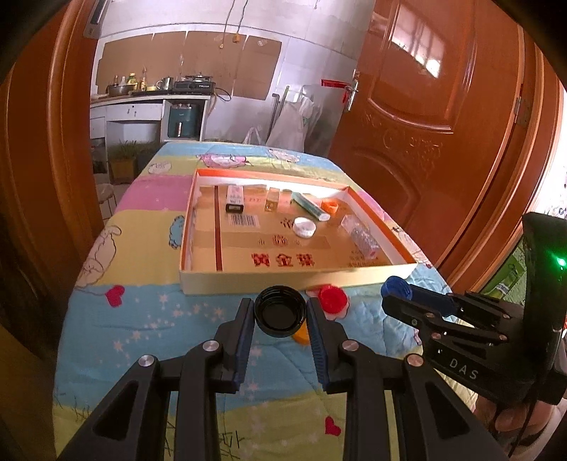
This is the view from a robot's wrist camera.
> The round black cap seen at x=280, y=315 and point x=286, y=193: which of them is farther from the lens?
Point x=286, y=193.
> Checking: how far is the quilted cartoon-print cloth seen at x=149, y=319 from my camera right now?
Approx. 0.156m.
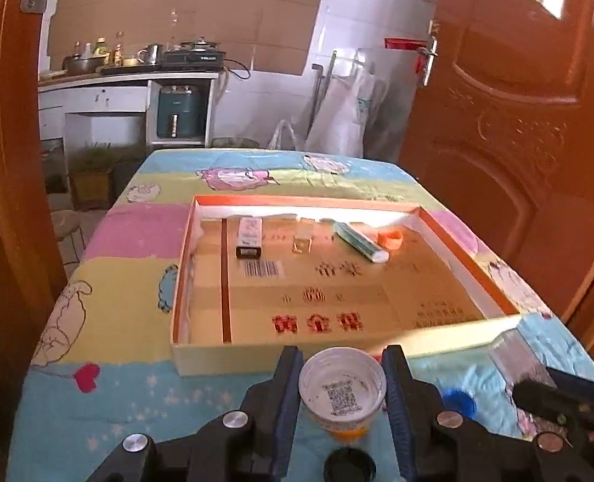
> The bottle cap seen at x=343, y=390 and the quilted cloth seen at x=90, y=412: which of them is farther from the lens?
The quilted cloth.
> Checking: how far is point x=407, y=1 from my camera right now?
Approx. 1.784m.
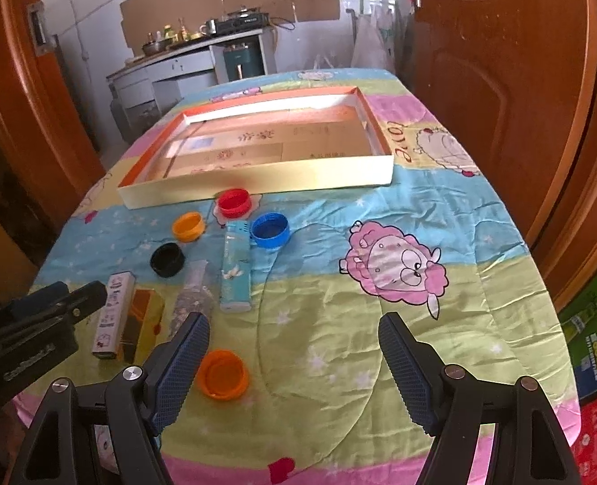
> The patterned tablecloth seen at x=458, y=339 and the orange cap seen at x=188, y=226: which of them is farther from the lens?
The orange cap.
> Checking: how far is point x=521, y=245 from my camera right now?
Approx. 0.186m.
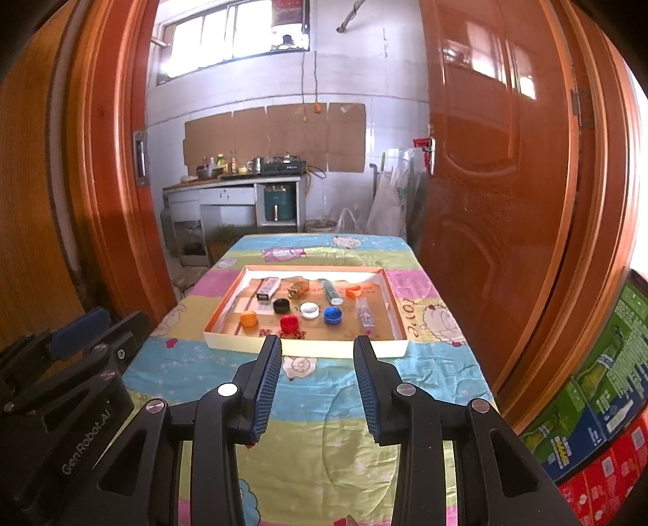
> The shallow tray seen at x=304, y=345 and the cartoon quilt seen at x=316, y=409: which of them is farther from the lens?
The shallow tray.
> Checking: how far is point x=460, y=287 from my camera right now?
Approx. 0.814m.
